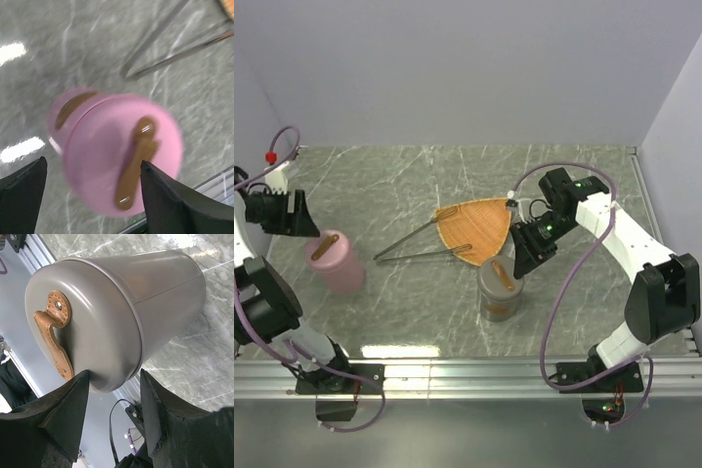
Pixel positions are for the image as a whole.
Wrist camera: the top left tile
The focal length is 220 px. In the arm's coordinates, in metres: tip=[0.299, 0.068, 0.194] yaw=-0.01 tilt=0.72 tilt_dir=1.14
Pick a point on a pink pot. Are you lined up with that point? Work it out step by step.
Pink pot: pixel (113, 151)
Spot straight below the gripper: (84, 154)
Error right in the picture ≈ 0.023 m
Error up in the picture ≈ 0.001 m
Picture right, in the arm's axes = (cos(yaw), sin(yaw)) = (cos(-0.01), sin(-0.01)) = (1.000, -0.010)
Picture up, in the arm's axes = (-sin(yaw), cos(yaw)) = (0.010, 1.000)
Move = error right * picture right + error up * picture up = 0.023 * (1.000, -0.010) + 0.001 * (0.010, 1.000) = (0.023, 0.001) m
New position = tip + move = (0.299, 0.068) + (0.023, 0.001) = (0.322, 0.069) m
Distance to move = sqrt(0.023^2 + 0.001^2) = 0.023 m
Lined up (within 0.02 m)? 0.023 >= 0.02, so no
